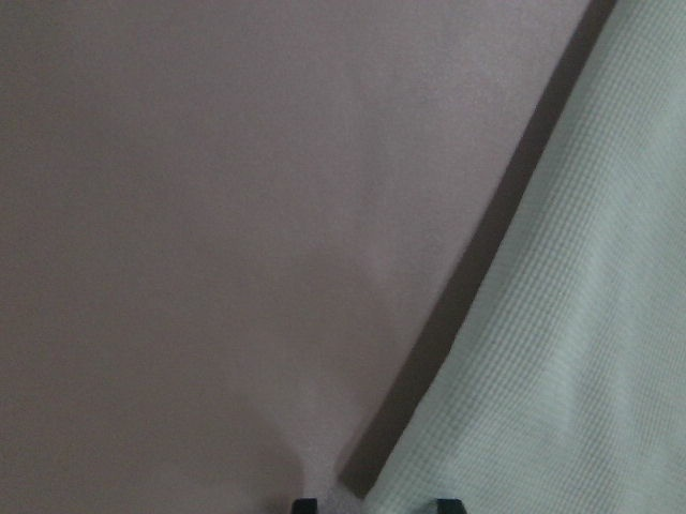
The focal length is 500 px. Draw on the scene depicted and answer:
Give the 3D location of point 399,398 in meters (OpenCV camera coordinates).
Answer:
(0.019, 0.046, 0.166)

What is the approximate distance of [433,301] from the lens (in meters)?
0.165

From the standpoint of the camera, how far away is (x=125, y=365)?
140 millimetres

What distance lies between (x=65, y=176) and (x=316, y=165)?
0.222 feet

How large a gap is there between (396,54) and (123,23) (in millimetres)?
77

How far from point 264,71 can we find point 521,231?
0.098 m

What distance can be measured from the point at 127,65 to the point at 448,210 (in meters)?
0.103

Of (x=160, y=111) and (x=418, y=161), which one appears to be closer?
(x=160, y=111)

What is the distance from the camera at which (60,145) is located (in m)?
0.129

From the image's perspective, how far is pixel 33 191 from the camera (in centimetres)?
12.8

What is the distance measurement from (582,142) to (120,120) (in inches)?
5.74

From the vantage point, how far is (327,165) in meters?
0.150

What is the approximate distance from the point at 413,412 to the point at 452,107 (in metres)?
0.102

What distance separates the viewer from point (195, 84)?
0.137 m

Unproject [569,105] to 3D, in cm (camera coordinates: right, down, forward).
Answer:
(7.8, -5.4, 17.2)

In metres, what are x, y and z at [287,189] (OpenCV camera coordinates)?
(-0.016, -0.021, 0.147)

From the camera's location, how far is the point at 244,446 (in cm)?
15.1

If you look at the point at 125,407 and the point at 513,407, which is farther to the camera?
the point at 513,407

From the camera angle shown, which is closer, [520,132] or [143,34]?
[143,34]

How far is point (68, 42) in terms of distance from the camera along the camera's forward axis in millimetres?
127

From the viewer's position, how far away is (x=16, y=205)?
0.418ft
